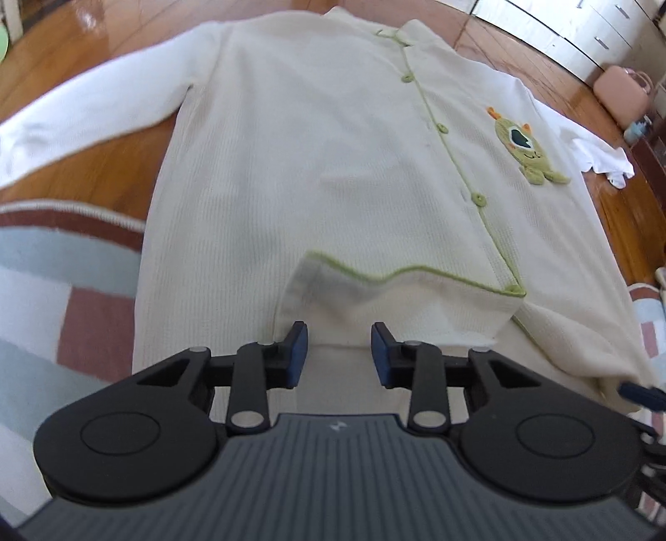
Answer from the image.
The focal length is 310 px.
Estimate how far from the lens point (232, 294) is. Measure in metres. 0.19 m
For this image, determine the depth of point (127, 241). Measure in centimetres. 20 cm
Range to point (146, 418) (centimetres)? 5 cm
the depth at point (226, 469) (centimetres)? 5 cm
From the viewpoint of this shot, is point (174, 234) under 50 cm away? yes
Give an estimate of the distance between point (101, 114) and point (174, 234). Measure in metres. 0.22 m
